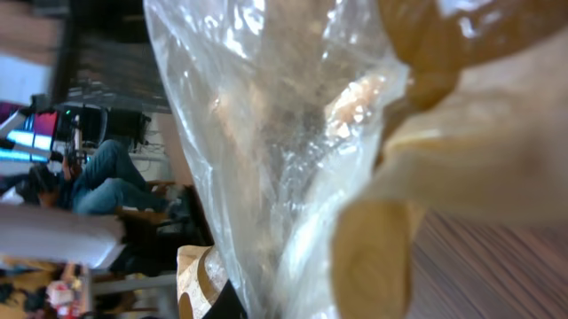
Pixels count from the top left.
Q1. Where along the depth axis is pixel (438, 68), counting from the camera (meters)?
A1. 0.25m

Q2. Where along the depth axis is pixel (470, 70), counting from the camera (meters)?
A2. 0.24m

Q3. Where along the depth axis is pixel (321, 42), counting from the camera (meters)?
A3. 0.26m

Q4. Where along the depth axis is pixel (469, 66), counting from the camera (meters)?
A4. 0.24m

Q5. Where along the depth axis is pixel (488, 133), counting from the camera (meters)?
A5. 0.23m

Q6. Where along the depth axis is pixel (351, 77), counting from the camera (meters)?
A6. 0.26m

